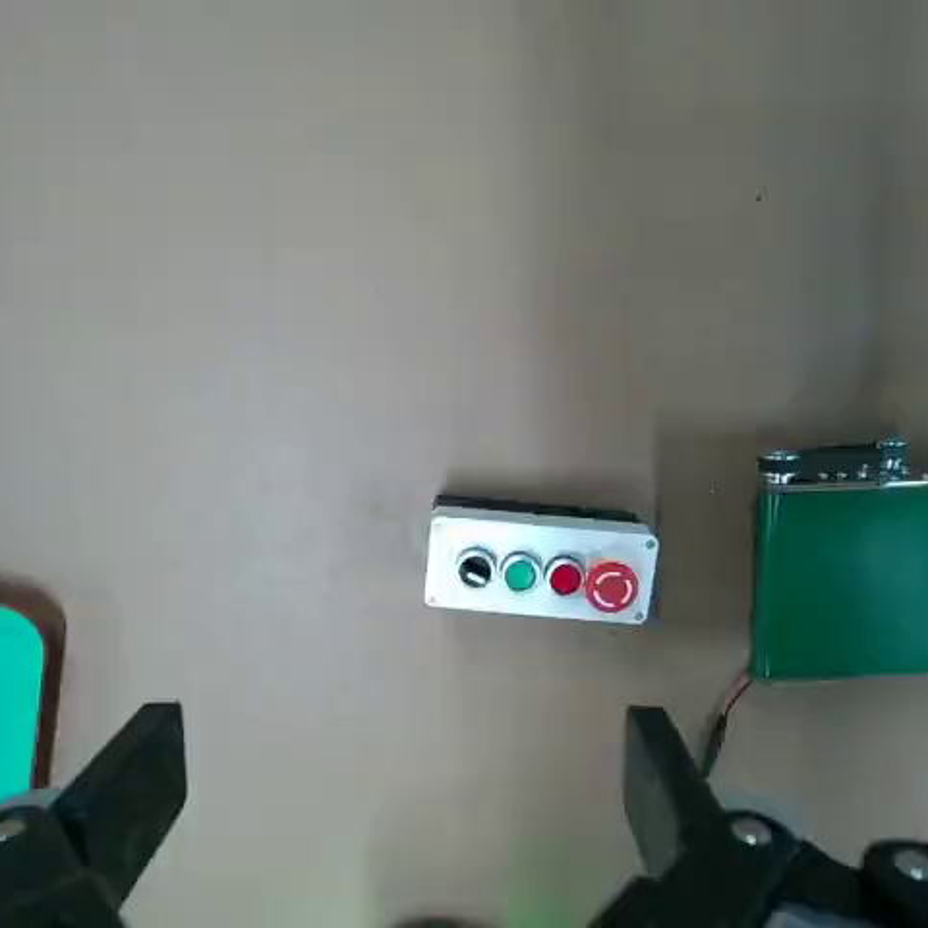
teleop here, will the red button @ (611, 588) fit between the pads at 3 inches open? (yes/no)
Yes.
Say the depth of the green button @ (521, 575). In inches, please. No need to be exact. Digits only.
22
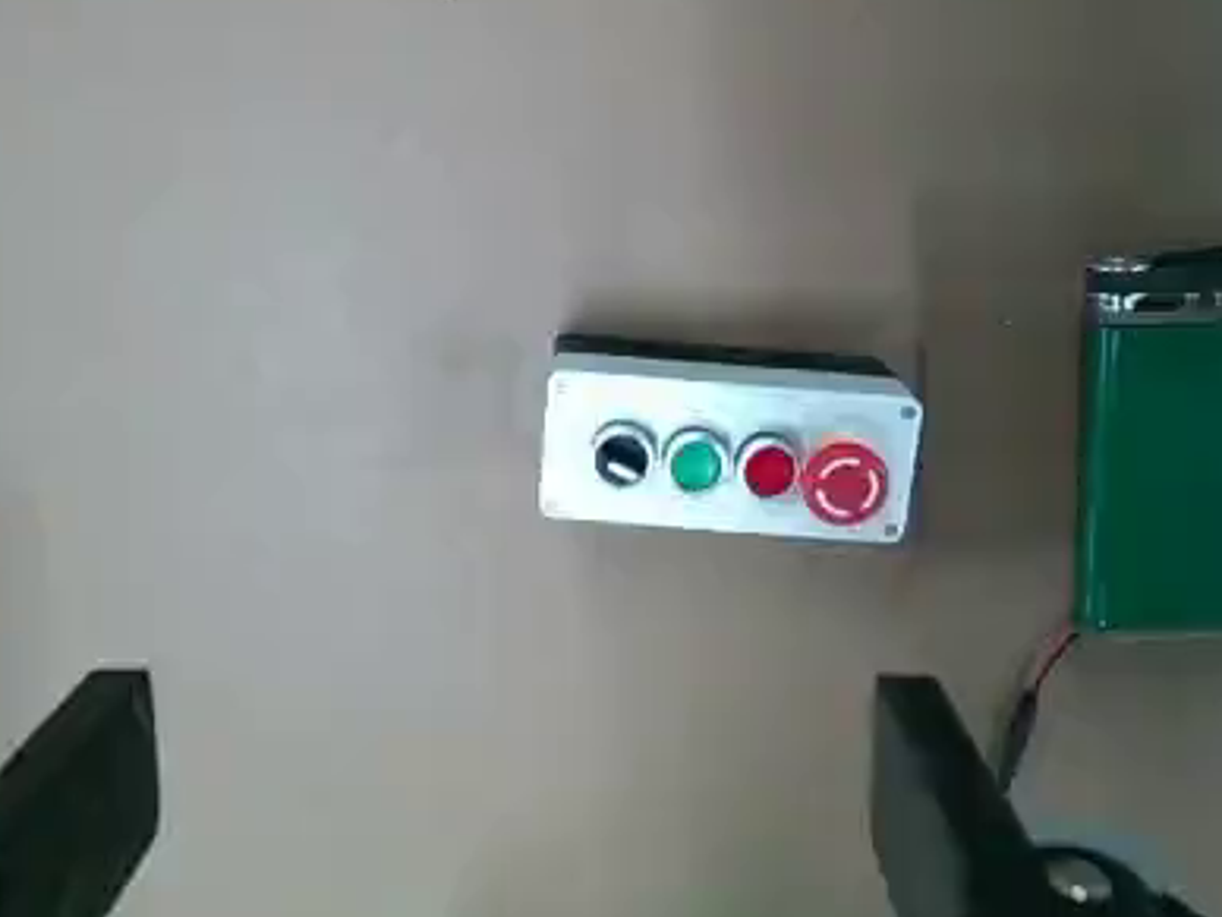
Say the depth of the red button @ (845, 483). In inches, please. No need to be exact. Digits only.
21
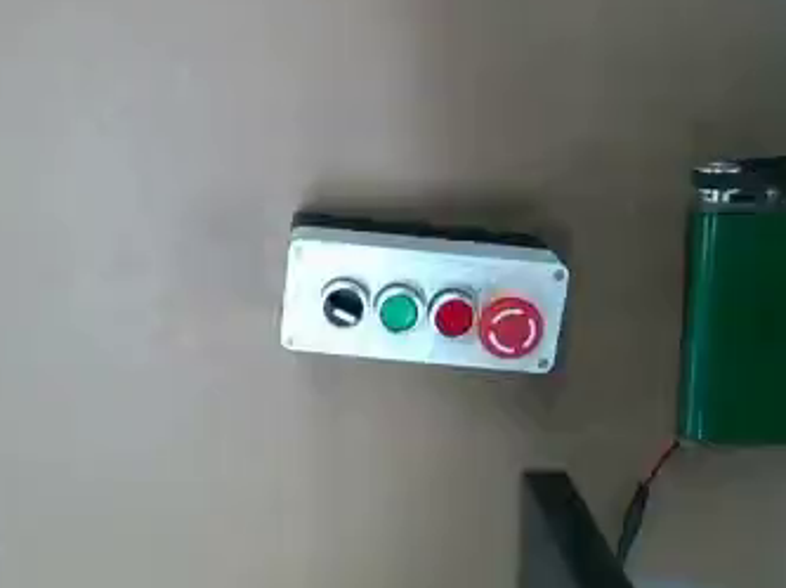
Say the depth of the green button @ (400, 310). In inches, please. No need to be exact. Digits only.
22
